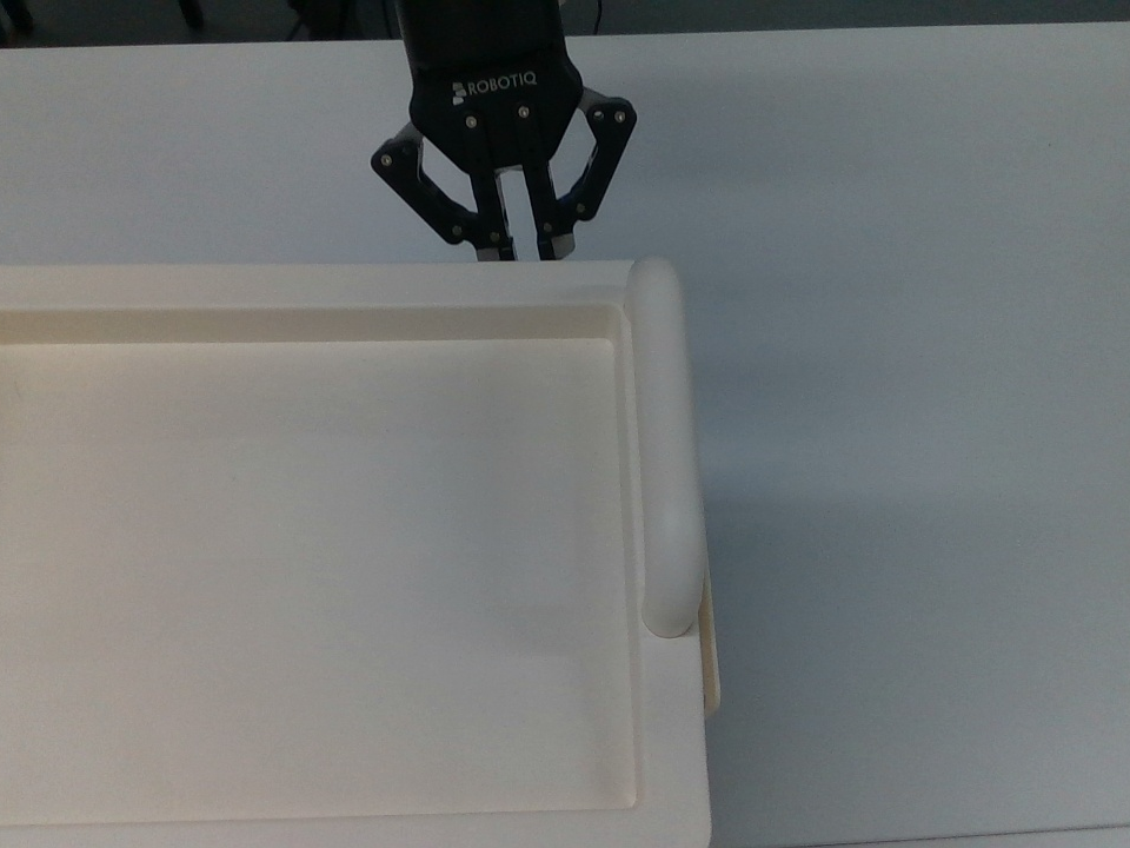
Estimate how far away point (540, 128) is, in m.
0.495
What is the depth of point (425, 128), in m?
0.501
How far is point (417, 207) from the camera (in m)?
0.515
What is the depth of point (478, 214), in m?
0.517
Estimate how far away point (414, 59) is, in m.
0.479
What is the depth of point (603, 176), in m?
0.510
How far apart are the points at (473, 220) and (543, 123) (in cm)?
6.0
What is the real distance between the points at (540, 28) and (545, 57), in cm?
2.1
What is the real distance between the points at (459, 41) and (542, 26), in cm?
3.9
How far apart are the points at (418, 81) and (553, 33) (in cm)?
6.8
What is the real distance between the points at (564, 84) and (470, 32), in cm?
5.5
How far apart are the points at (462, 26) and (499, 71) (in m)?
0.036
